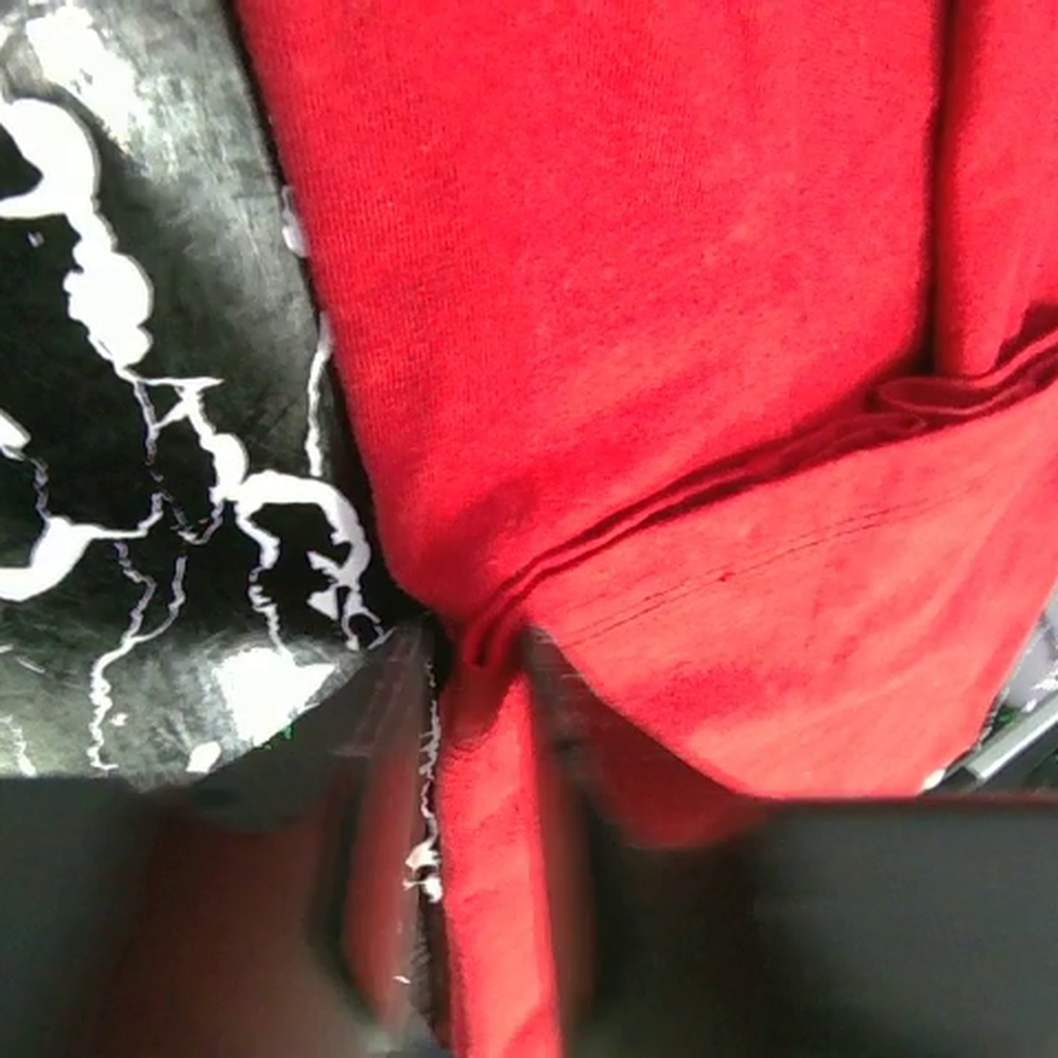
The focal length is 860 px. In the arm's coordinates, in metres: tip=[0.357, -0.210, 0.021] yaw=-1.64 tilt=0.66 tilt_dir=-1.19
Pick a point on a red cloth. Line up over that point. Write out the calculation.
Red cloth: at (732, 307)
Spot straight below the gripper: (472, 648)
Offset right in the image ≈ 0.048 m
Offset up in the image ≈ 0.052 m
Image right, in the arm's axes = (cos(yaw), sin(yaw)) = (cos(-1.64), sin(-1.64)) = (-0.069, -0.998)
Image up, in the arm's axes = (-sin(yaw), cos(yaw)) = (0.998, -0.069)
Move = offset right × image right + offset up × image up = 0.048 × (-0.069, -0.998) + 0.052 × (0.998, -0.069) = (0.049, -0.051) m
New position = tip + move = (0.357, -0.210) + (0.049, -0.051) = (0.406, -0.261) m
Length of the move = √(0.049² + (-0.051)²) = 0.071 m
Lined up already (within 0.02 m)? 0.071 ≥ 0.02, so no
